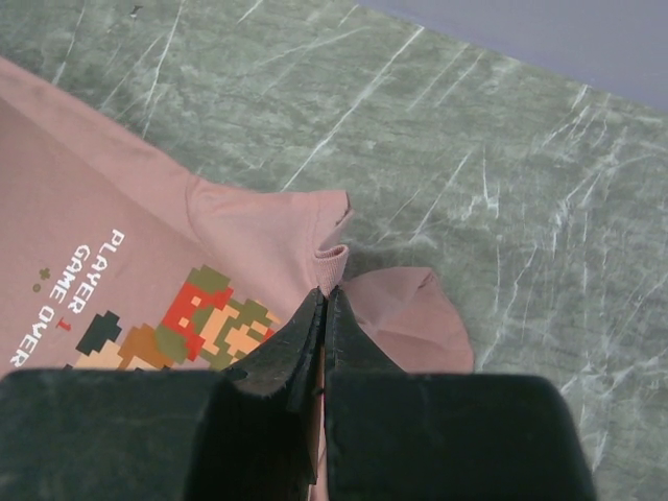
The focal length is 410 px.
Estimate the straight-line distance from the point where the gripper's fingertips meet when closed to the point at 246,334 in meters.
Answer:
0.217

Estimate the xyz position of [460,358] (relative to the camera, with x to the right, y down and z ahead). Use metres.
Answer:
(0.096, 0.089, 0.332)

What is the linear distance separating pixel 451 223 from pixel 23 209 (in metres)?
0.389

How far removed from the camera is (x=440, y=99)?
1.245ft

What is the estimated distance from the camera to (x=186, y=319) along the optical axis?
0.351 m

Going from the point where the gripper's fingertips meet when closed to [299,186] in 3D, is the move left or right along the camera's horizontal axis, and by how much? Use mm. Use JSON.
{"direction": "left", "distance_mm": 33}

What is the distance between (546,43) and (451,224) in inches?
7.59

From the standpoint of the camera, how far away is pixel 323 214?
23.8cm

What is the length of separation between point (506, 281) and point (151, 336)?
305 millimetres

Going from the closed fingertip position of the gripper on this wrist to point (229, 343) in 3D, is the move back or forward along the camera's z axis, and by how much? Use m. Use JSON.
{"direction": "forward", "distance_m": 0.196}

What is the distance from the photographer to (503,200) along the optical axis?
0.360 meters

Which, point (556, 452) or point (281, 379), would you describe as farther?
point (281, 379)

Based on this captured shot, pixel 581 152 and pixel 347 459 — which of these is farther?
pixel 581 152

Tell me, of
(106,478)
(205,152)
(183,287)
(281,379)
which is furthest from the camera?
(205,152)

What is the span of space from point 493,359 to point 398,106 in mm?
238

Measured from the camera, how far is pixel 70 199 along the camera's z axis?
1.232ft

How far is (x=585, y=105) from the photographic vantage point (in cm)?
37.3

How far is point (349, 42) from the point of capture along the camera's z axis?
395 millimetres

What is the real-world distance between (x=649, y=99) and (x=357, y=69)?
0.877ft

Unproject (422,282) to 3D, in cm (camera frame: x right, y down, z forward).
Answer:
(6.6, 2.8, 33.7)

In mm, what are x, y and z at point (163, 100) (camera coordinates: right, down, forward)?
(-171, -142, 392)

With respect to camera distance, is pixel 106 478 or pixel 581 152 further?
pixel 581 152

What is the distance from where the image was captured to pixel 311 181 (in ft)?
1.215

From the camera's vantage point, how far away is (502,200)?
360mm

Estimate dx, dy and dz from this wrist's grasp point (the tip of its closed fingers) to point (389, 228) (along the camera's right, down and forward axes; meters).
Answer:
(0.047, -0.036, 0.210)

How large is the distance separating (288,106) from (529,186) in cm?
23.0

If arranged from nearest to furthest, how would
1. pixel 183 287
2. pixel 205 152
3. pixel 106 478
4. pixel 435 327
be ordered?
pixel 106 478 < pixel 435 327 < pixel 183 287 < pixel 205 152
